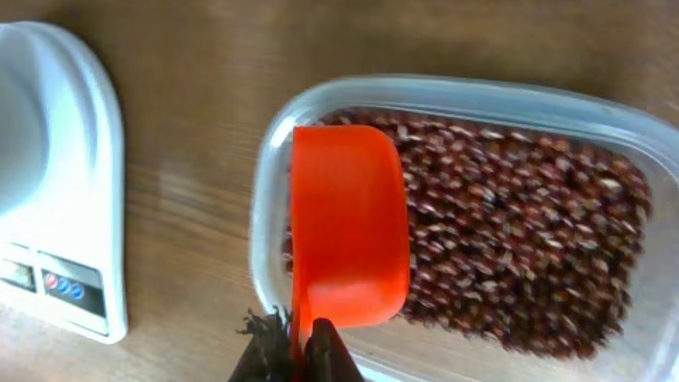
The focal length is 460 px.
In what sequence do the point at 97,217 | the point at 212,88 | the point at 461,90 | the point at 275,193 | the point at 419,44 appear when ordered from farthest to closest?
the point at 97,217, the point at 212,88, the point at 419,44, the point at 275,193, the point at 461,90

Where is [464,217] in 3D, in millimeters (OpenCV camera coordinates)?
(53, 11, 199)

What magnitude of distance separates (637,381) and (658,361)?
0.010 metres

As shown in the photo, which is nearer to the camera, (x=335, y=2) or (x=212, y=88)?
(x=335, y=2)

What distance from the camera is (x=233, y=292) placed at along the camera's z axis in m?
0.296

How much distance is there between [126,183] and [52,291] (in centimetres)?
10.7

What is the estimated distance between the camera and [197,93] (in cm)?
27.9

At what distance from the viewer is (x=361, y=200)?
0.109 metres

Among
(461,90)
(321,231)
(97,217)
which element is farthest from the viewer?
(97,217)

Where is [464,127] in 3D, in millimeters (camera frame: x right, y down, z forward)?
(50, -26, 187)

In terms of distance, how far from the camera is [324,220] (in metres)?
0.105

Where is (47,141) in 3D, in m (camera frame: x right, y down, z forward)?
(-0.188, -0.031, 0.278)

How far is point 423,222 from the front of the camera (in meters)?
0.203

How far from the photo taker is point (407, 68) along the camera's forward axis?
0.767 ft

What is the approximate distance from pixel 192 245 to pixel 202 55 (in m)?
0.124

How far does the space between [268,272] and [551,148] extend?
0.127 meters

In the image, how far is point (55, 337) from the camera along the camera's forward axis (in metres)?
0.369

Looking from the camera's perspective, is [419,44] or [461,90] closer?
[461,90]

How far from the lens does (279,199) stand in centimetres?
19.2

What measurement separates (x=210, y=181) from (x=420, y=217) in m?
0.145

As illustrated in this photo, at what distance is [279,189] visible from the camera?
19.1cm

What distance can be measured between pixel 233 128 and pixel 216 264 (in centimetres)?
9.0
